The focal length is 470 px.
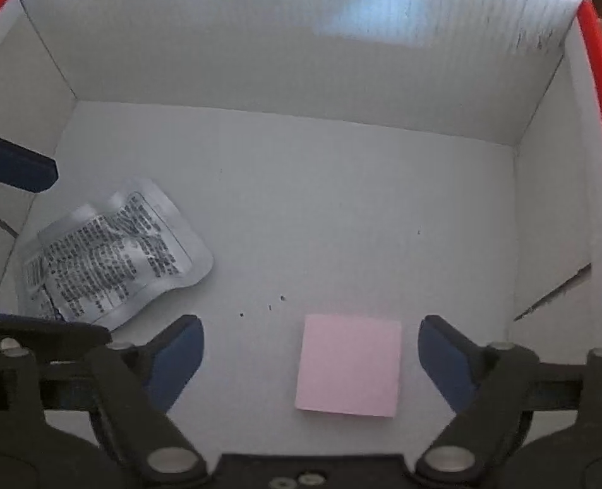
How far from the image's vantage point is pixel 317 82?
0.215 metres

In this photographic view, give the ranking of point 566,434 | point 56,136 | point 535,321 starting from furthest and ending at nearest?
point 56,136, point 535,321, point 566,434

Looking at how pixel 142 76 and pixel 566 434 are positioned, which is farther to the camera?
pixel 142 76

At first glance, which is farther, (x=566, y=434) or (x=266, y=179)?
(x=266, y=179)

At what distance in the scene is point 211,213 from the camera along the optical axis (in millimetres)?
218

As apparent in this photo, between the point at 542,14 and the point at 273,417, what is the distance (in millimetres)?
198

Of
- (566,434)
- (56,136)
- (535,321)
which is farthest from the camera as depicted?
(56,136)

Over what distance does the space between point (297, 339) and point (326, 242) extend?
46 mm

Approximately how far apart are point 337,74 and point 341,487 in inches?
7.49

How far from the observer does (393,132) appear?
231 mm

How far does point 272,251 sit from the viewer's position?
0.689 ft

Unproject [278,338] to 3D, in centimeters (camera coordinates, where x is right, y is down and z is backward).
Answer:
(-1.0, 4.0, -19.5)

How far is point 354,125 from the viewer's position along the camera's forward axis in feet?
0.764

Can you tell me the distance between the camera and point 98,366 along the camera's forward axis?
0.081 meters

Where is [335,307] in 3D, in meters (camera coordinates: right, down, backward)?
(0.015, 0.027, -0.197)

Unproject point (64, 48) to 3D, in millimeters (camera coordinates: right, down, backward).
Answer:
(-131, -104, -217)

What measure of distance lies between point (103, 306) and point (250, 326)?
66 millimetres

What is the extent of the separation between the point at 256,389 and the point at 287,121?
0.434 ft

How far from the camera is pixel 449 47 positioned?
0.182 meters

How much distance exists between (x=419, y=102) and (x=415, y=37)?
38mm

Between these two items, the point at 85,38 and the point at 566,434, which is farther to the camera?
the point at 85,38

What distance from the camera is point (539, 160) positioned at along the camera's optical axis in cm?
19.0

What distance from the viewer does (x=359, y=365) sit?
7.12 inches
